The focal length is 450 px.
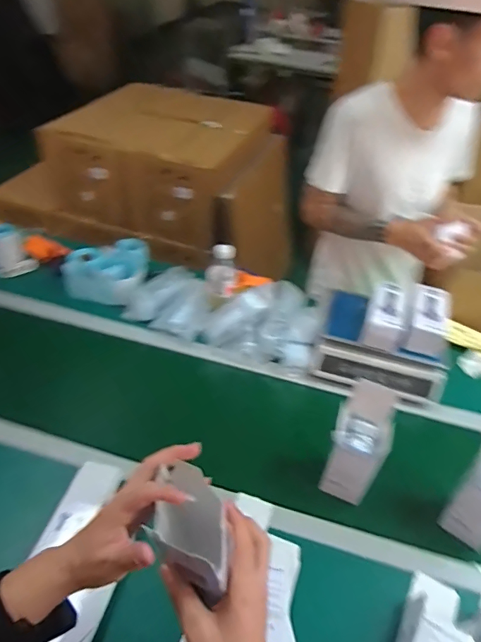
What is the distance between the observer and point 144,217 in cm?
204.3

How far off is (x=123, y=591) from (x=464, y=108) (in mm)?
1160

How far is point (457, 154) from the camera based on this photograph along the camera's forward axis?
1.096m

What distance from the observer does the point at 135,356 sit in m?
1.242

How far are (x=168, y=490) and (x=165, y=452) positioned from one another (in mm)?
48

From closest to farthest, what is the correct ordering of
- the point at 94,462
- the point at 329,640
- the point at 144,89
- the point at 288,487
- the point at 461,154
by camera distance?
the point at 329,640
the point at 94,462
the point at 461,154
the point at 288,487
the point at 144,89

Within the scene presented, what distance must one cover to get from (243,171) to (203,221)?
0.275 meters

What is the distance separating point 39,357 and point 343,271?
869 mm

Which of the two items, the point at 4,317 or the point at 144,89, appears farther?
the point at 144,89

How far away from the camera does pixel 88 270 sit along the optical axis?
1.229 metres

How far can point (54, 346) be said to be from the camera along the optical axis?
1189 mm

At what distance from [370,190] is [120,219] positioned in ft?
4.522

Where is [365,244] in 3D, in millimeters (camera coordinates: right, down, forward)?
(352, -215, 1276)

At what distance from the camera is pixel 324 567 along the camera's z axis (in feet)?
2.519

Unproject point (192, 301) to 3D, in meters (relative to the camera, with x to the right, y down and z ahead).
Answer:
(-0.122, -0.050, 1.165)

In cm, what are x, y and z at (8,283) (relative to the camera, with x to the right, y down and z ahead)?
(-67.0, -10.7, 130.8)

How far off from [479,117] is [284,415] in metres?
0.873

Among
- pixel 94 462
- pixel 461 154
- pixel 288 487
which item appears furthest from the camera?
pixel 288 487

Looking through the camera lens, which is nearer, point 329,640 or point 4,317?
point 329,640

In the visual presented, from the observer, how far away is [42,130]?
6.575 feet

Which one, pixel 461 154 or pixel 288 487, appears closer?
pixel 461 154

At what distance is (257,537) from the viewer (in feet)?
1.496

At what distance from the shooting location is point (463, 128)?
41.28 inches
